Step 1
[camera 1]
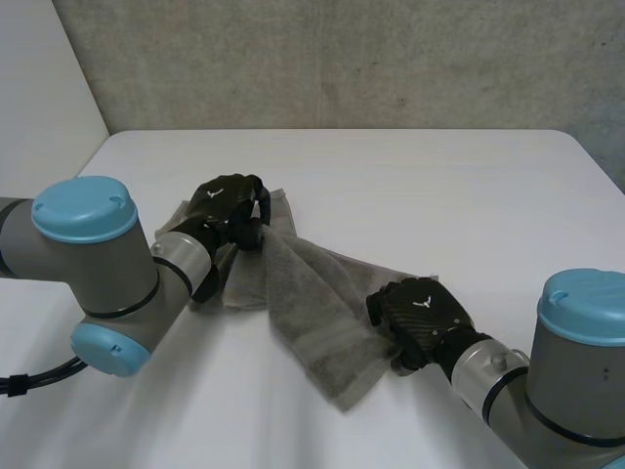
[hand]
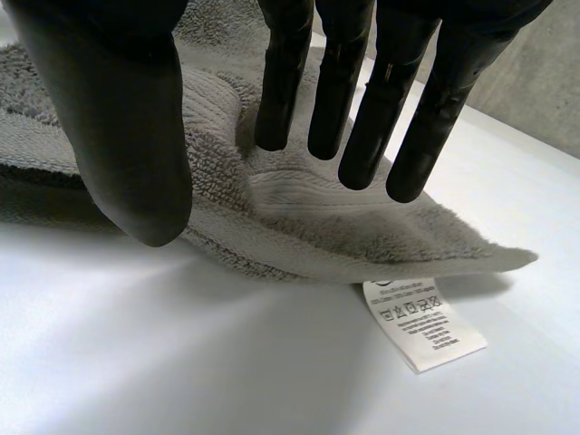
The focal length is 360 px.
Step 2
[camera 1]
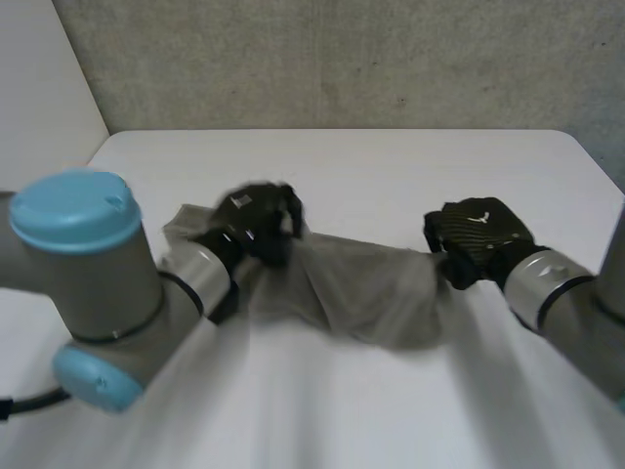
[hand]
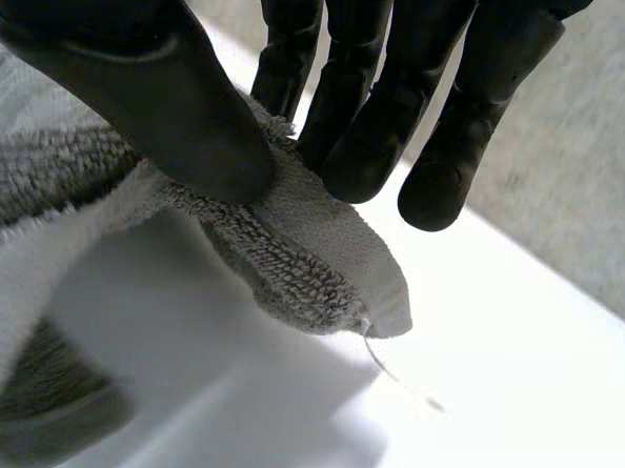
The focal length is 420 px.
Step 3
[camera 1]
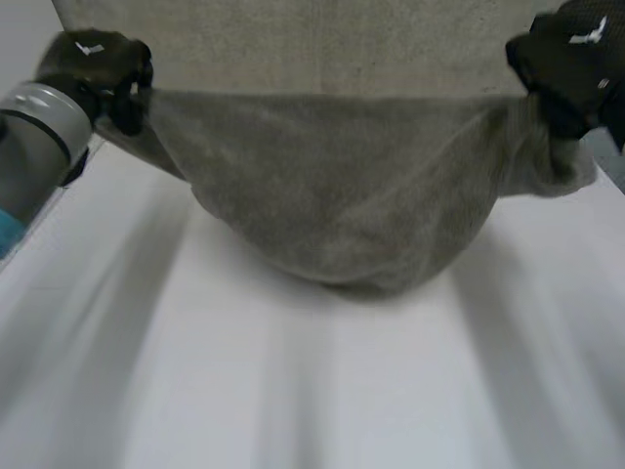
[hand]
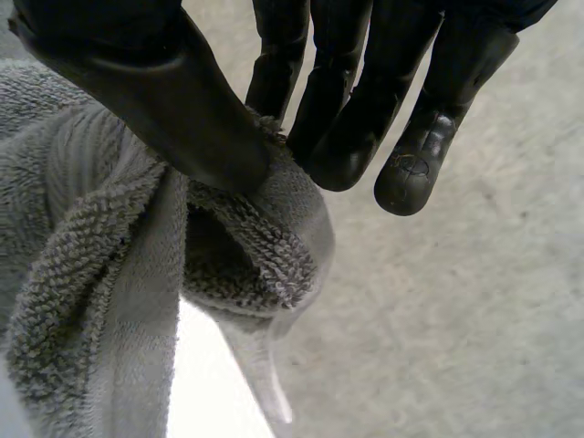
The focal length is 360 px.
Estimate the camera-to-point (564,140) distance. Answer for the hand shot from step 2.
~584 mm.
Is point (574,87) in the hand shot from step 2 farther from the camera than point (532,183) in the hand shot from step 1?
Yes.
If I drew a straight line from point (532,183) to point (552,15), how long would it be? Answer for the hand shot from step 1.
~320 mm.
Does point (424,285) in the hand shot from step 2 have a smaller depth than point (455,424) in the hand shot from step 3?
Yes.
